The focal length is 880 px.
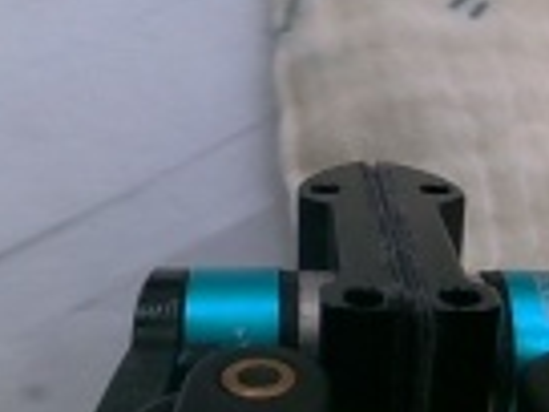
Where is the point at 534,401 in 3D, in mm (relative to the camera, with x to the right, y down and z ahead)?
(21, 16, 70)

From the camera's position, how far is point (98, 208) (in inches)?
4.70

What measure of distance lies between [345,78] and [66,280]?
0.05 meters

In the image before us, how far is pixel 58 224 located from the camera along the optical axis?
118mm

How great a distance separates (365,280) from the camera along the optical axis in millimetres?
81

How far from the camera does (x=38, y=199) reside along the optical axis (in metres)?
0.12

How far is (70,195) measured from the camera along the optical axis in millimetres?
120

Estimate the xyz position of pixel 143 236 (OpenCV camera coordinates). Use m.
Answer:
(-0.018, 0.004, 0.118)

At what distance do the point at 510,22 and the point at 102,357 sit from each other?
7.2 centimetres

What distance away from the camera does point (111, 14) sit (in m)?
0.13

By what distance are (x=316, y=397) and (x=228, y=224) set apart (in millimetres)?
53

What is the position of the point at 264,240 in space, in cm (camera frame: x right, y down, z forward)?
(-0.1, 0.5, 11.9)

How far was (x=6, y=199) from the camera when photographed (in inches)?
4.67

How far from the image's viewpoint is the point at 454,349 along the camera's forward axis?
0.08 meters

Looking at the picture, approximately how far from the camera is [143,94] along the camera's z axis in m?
0.13

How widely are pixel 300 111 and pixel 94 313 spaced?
0.04 meters
